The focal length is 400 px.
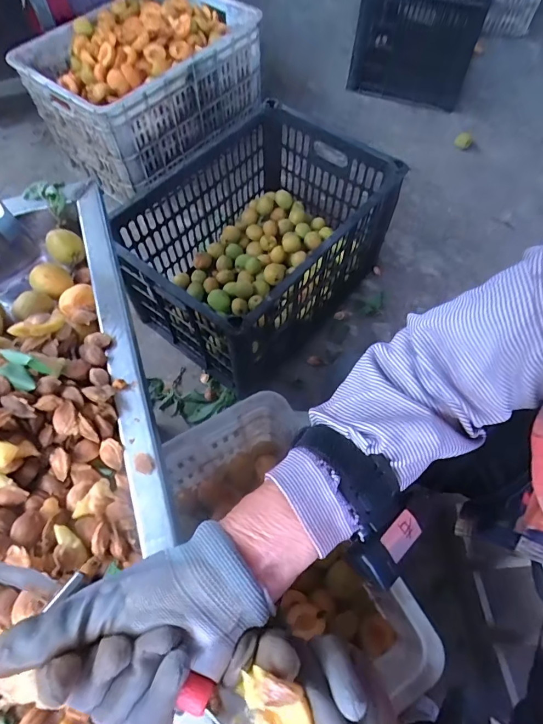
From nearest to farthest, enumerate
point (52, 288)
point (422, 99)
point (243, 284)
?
point (52, 288)
point (243, 284)
point (422, 99)

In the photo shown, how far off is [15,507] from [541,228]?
4.714 feet

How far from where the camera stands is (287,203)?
1.025m

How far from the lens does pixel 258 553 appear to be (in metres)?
0.231

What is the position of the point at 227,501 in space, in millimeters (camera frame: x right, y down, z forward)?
(-71, 225, 651)

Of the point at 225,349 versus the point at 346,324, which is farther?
the point at 346,324

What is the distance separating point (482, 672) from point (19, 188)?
1649 mm

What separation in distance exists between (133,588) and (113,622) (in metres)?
0.018

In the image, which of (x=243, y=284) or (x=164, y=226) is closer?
(x=164, y=226)

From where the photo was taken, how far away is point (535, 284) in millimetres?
211

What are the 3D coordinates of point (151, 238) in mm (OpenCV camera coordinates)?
(-242, -249, 809)

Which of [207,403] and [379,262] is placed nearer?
[207,403]

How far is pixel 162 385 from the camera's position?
2.827 ft

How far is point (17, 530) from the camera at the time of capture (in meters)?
0.287

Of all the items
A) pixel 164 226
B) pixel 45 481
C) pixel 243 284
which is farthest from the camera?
pixel 243 284

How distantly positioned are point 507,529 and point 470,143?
1.651m

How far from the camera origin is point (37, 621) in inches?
8.23

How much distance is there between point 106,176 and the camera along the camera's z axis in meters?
1.078

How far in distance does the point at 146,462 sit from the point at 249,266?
69.9 cm

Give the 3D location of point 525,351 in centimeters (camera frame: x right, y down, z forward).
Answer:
(14.0, -0.6, 22.1)

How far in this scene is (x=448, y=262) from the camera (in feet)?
3.512

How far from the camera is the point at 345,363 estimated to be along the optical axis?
0.906 m

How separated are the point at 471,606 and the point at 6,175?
5.464 feet
